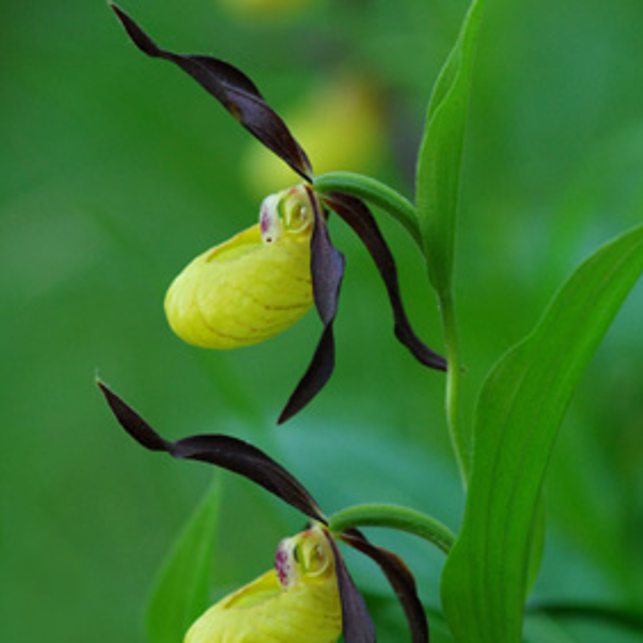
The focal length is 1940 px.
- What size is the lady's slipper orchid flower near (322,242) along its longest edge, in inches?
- I'd guess 3.5in.
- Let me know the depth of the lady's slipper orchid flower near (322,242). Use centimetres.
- Estimated at 36.3cm.
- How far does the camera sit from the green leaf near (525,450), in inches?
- It's about 13.9in away.
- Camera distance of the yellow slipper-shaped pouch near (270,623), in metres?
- Looks like 0.365m.
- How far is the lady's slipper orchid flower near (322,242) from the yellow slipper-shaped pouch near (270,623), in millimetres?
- Close to 72mm.
